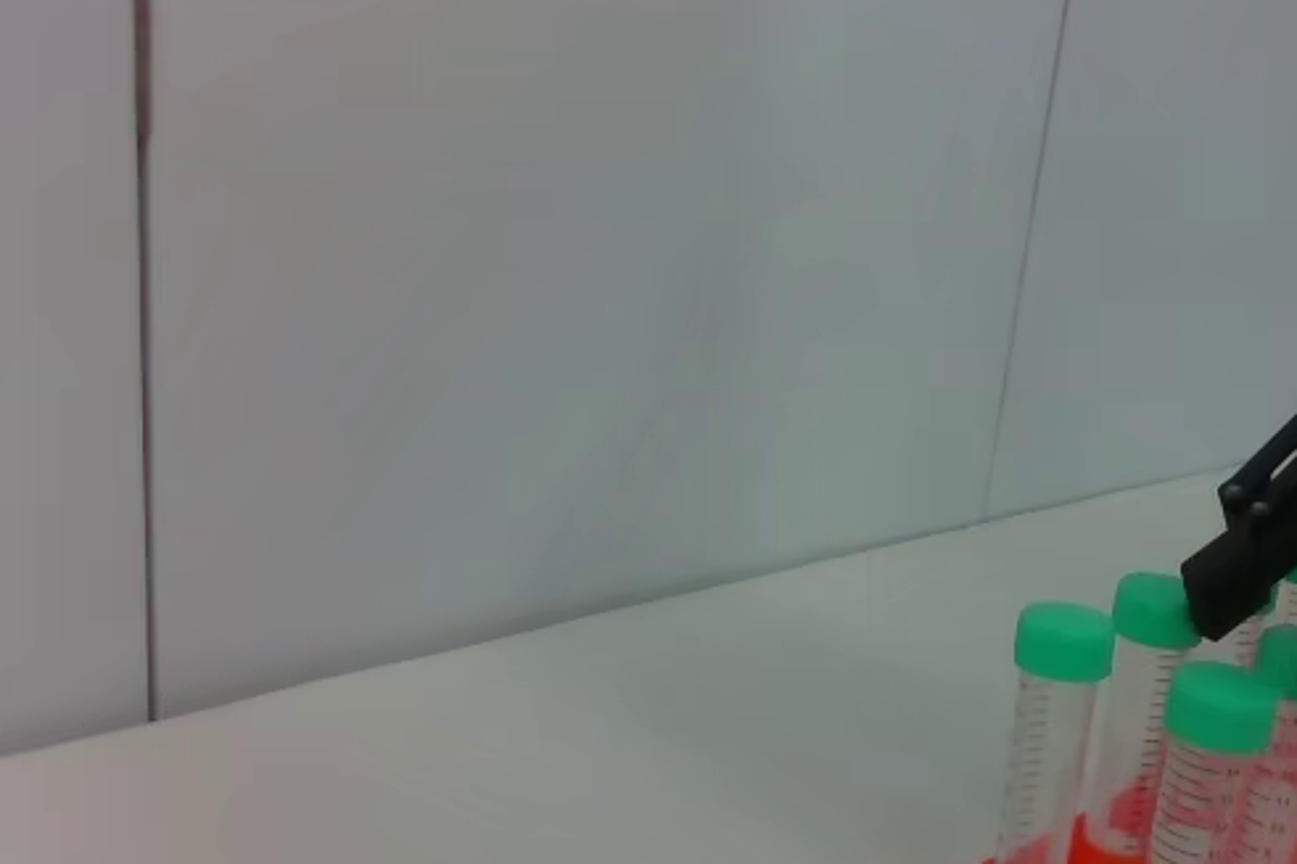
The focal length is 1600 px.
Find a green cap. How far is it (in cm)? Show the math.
Location: (1065, 640)
Endpoints: (1015, 636), (1112, 647)
Span in pixels = √((1112 - 1015)² + (647 - 636)²) = 98 px
True span ≈ 2.0 cm
Depth = focal length · true span / span in pixels = 1600 · 2.0 / 98 = 32.7 cm
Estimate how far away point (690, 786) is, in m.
0.498
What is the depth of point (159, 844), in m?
0.434
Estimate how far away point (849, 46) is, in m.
0.593
